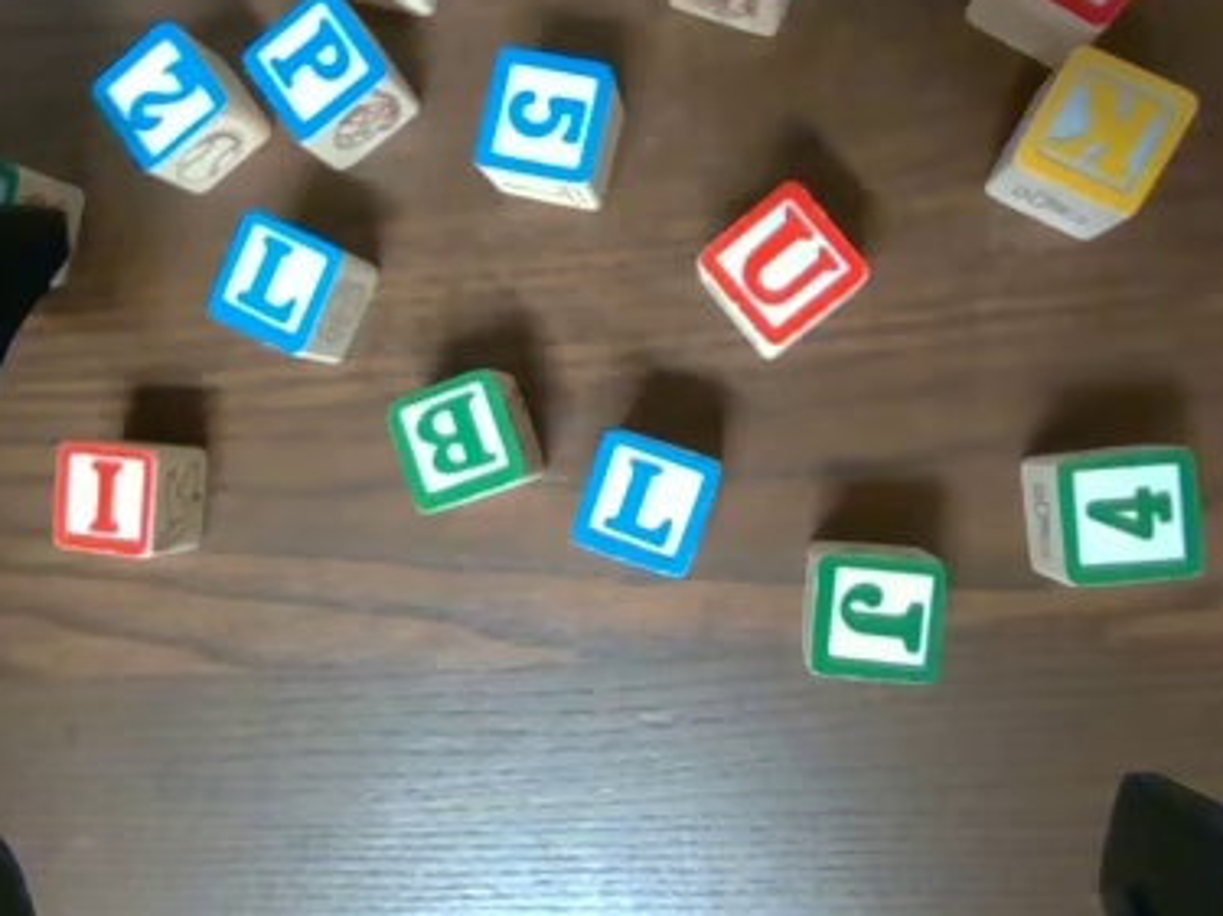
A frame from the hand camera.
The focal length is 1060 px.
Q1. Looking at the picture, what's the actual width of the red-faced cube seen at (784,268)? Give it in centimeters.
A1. 3.3 cm

